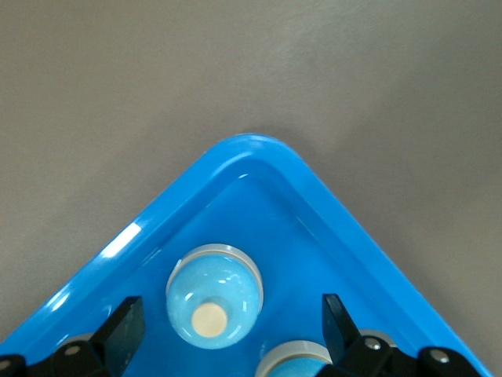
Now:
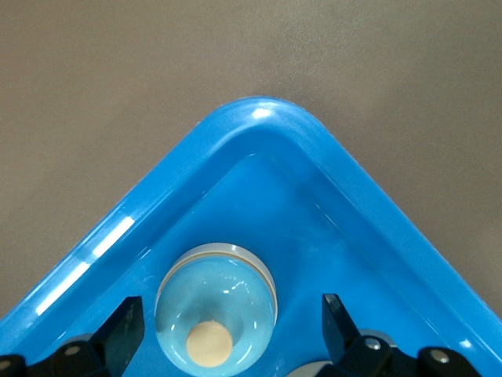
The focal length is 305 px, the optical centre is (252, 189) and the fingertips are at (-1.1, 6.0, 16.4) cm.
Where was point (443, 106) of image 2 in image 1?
[397, 139]
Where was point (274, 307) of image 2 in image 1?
[260, 295]
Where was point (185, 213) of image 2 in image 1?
[189, 221]
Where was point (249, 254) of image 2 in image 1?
[241, 253]
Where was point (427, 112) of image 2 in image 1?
[384, 144]
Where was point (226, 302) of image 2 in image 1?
[222, 289]
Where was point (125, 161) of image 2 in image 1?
[143, 177]
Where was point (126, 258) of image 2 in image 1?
[140, 257]
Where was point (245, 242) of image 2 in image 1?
[238, 243]
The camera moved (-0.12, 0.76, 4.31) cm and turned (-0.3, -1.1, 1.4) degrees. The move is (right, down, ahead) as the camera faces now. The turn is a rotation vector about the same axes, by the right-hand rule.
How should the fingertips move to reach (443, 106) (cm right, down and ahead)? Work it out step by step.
In image 1: (397, 139)
Lens distortion: small
Without the rotation = (397, 139) rotated by (0.3, 1.1, -1.4) degrees = (403, 133)
Parallax in x = 403 − 443 = -40 px
Pixels from centre = 403 − 252 = 151 px
Depth = (focal length × move right − pixels from centre × move ahead) ÷ parallax = (305 × (-0.12) − 151 × 4.31) ÷ (-40) = (-36.6 − 650.81) ÷ (-40) = -687.41 ÷ (-40) = 17.2 cm
Right of the camera ≈ 10.9 cm
Down from the camera ≈ -4.8 cm
From the fingertips = (right, down, depth) − fingertips = (10.9, -4.8, 17.2) − (-1.1, 6.0, 16.4) = (12.0, -10.8, 0.8) cm
Between the fingers? no
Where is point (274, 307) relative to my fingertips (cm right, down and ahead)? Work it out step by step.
In image 1: (260, 295)
Lens distortion: small
Without the rotation = (260, 295) rotated by (0.3, 1.1, -1.4) degrees = (268, 293)
Parallax in y = 293 − 307 = -14 px
Pixels from centre = 293 − 189 = 104 px
Depth = (focal length × move down − pixels from centre × move ahead) ÷ parallax = (305 × 0.76 − 104 × 4.31) ÷ (-14) = (231.8 − 448.24) ÷ (-14) = -216.44 ÷ (-14) = 15.5 cm
Right of the camera = (x − centre x) × depth ÷ focal length = (274 − 252) × 15.5 ÷ 305 = 1.1 cm
Down from the camera = (y − centre y) × depth ÷ focal length = (307 − 189) × 15.5 ÷ 305 = 6.0 cm
From the fingertips = (right, down, depth) − fingertips = (1.1, 6.0, 15.5) − (-1.1, 6.0, 16.4) = (2.2, 0.0, -0.9) cm
Between the fingers? maybe
